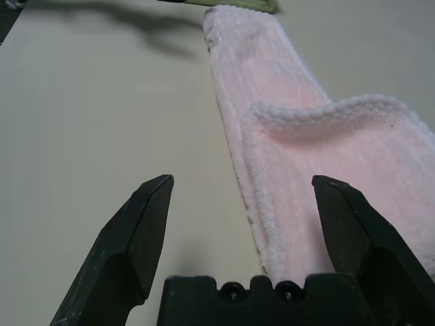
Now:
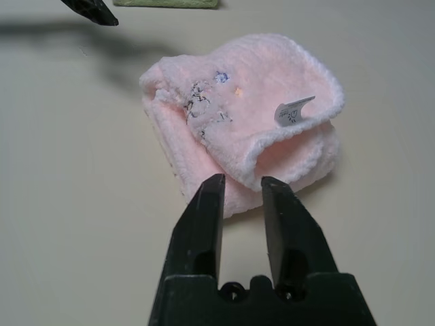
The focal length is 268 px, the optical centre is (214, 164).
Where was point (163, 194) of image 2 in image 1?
[210, 215]
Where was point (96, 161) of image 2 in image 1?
[140, 166]
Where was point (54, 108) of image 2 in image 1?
[101, 103]
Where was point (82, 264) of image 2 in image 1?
hidden
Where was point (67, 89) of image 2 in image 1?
[116, 84]
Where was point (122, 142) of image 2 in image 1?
[168, 149]
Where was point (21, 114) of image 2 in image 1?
[67, 105]
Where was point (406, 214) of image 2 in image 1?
out of view
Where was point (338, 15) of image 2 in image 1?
[404, 37]
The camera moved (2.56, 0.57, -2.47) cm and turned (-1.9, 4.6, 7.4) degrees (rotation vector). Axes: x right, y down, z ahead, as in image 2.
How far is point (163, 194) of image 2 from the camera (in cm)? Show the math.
Match in image 1: (210, 215)
Lens distortion: small
Corrected for the turn = (210, 215) rotated by (1.9, -4.6, -7.4) degrees = (195, 208)
Shift in x = 195 - 163 = 32 px
Pixels from centre = 195 - 214 = -19 px
Depth = (focal length × move right - pixels from centre × move ahead) / shift = (268 × 2.56 - (-19) × (-2.47)) / 32 = (686.08 - 46.93) / 32 = 639.15 / 32 = 20.0 cm
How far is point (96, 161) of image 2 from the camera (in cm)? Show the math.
Match in image 1: (140, 166)
Lens distortion: small
Corrected for the turn = (140, 166) rotated by (1.9, -4.6, -7.4) degrees = (117, 168)
Shift in x = 117 - 96 = 21 px
Pixels from centre = 117 - 214 = -97 px
Depth = (focal length × move right - pixels from centre × move ahead) / shift = (268 × 2.56 - (-97) × (-2.47)) / 21 = (686.08 - 239.59) / 21 = 446.49 / 21 = 21.3 cm
